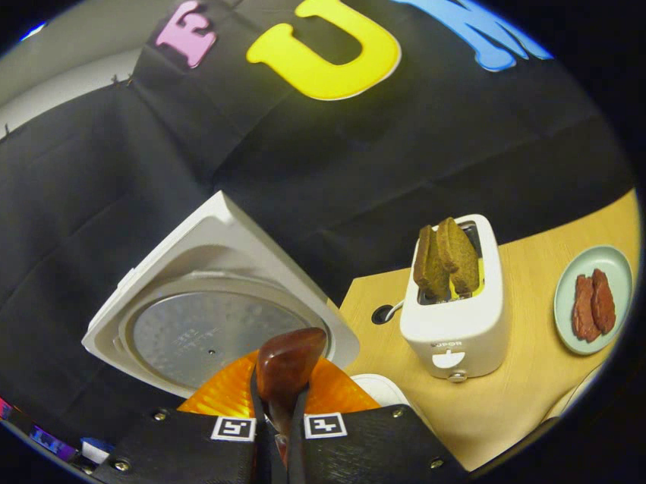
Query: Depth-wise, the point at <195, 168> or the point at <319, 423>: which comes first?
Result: the point at <319, 423>
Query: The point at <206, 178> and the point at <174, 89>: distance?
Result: 32.4 cm
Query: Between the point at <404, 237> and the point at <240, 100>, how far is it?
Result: 54.7 cm
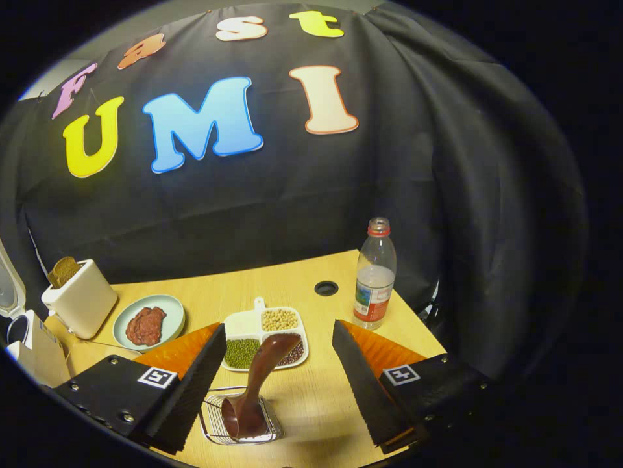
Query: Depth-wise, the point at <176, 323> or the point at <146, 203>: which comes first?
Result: the point at <176, 323>
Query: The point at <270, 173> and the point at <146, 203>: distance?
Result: 39.2 cm
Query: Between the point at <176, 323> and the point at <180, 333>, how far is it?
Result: 3.0 cm
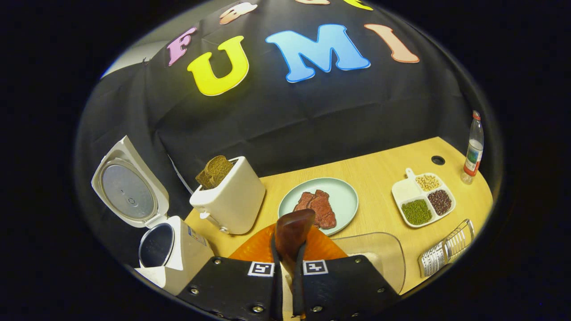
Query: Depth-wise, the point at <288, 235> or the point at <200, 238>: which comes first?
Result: the point at <288, 235>
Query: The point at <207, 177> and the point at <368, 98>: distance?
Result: 59.1 cm
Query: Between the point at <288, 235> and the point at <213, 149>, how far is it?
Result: 64.6 cm
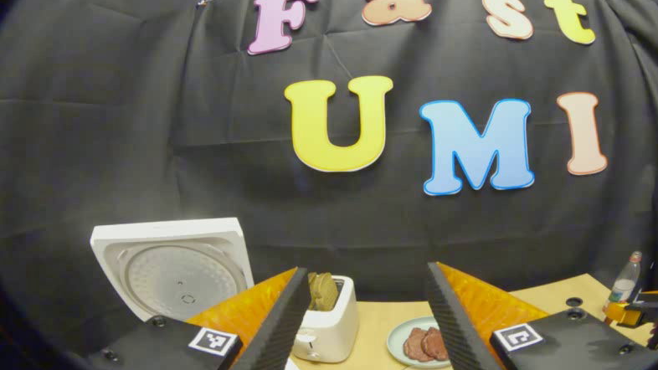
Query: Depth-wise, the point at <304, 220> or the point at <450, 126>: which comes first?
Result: the point at <450, 126>
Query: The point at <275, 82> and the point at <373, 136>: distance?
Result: 35.2 cm
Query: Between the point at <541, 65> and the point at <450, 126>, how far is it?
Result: 38.1 cm
